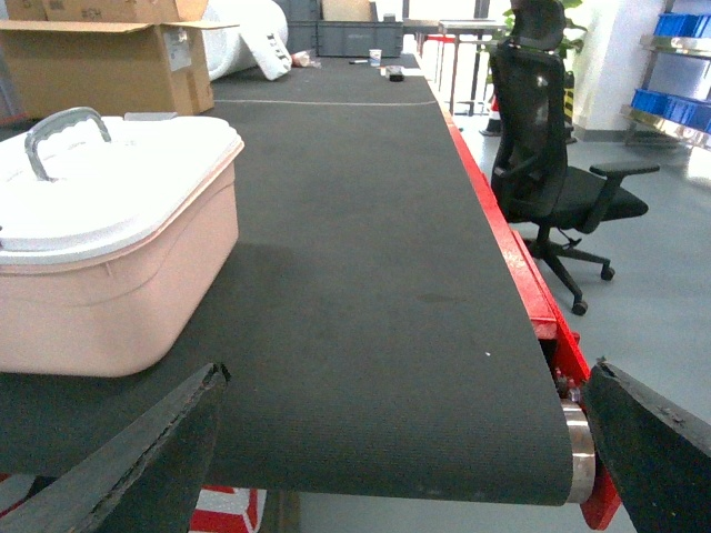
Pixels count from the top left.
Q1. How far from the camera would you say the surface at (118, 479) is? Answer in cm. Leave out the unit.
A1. 6.7

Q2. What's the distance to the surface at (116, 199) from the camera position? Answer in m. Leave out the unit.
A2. 0.339

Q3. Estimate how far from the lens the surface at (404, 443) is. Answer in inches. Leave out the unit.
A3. 14.2

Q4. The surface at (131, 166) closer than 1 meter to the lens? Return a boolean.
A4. True

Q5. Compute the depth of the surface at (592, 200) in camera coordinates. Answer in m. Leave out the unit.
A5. 1.732

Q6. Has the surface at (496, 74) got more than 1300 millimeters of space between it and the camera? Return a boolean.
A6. True

